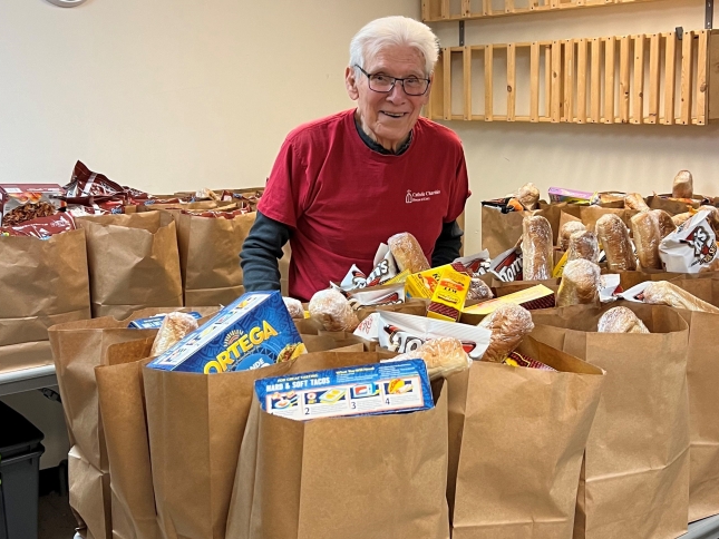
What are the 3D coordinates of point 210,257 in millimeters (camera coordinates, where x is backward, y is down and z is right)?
(-2697, -37, -477)

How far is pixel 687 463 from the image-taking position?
1287 millimetres

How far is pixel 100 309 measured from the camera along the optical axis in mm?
2468

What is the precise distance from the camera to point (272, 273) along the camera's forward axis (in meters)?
2.18

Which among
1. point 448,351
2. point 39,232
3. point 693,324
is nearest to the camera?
point 448,351

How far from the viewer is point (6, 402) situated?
3.55 meters

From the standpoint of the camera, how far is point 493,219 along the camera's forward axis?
2942mm

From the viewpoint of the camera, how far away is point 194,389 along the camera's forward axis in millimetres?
1013

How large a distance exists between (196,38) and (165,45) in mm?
176

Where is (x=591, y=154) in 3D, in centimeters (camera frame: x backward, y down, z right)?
(-415, -57, 114)

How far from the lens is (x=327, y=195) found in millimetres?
2196

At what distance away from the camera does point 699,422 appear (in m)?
1.34

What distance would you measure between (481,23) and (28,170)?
99.1 inches

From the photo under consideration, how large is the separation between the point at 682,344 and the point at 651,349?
6cm

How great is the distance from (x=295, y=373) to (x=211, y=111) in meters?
3.49

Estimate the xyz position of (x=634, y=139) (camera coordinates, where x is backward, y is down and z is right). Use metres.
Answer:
(-3.91, -0.60, 1.28)

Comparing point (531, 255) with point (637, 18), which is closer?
point (531, 255)

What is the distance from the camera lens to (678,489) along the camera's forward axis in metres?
1.28

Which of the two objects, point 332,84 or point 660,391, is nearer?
point 660,391

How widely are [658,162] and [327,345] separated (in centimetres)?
293

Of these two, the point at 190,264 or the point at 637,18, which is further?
the point at 637,18

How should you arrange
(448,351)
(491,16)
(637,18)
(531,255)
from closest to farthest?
(448,351) < (531,255) < (637,18) < (491,16)

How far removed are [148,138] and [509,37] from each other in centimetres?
197
